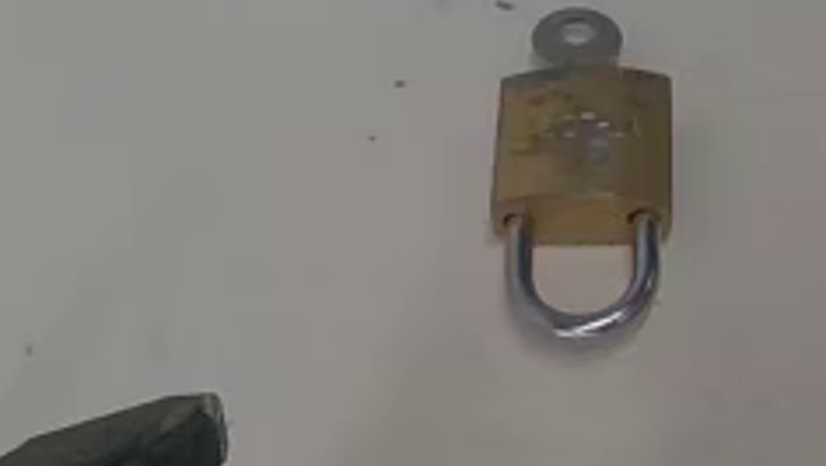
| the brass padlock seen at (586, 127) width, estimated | 21 mm |
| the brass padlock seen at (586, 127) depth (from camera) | 169 mm |
